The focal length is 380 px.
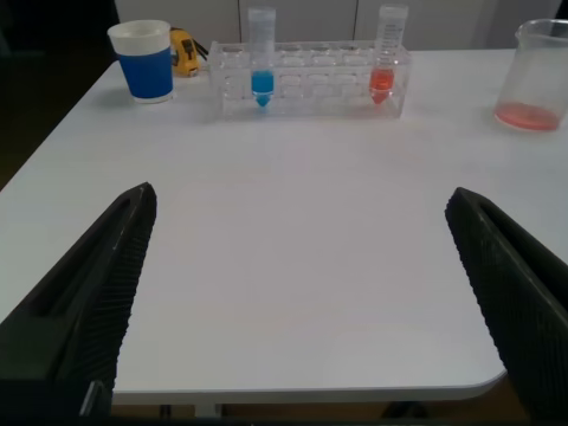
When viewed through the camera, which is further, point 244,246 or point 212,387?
point 244,246

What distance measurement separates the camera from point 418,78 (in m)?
0.578

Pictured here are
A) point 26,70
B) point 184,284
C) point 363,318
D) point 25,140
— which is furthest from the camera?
point 26,70

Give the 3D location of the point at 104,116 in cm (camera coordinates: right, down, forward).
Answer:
(-23.5, -12.6, 48.8)

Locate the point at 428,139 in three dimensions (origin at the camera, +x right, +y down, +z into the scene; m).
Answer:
(0.165, -0.085, 0.445)

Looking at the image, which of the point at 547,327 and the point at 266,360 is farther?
the point at 266,360

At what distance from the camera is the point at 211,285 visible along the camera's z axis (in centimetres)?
28.2

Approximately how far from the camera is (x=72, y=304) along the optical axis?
7.3 cm

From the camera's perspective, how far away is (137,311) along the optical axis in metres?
0.263

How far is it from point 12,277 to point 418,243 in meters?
0.324

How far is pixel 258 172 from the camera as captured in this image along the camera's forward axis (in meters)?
0.394

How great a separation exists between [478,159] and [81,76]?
109.87 inches

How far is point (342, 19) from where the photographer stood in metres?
1.305

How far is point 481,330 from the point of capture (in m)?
0.257

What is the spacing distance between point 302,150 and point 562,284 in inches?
14.04

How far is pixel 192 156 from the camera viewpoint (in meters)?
0.416

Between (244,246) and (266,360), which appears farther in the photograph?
(244,246)

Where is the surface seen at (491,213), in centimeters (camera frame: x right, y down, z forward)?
(5.3, 0.0, 10.1)

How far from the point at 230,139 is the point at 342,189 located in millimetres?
154

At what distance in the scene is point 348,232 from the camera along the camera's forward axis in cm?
32.8

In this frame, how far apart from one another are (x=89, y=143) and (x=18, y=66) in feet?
9.728

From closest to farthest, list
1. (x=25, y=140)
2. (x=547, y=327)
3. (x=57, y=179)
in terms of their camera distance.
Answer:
(x=547, y=327)
(x=57, y=179)
(x=25, y=140)

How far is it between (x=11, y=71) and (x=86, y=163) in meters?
2.932
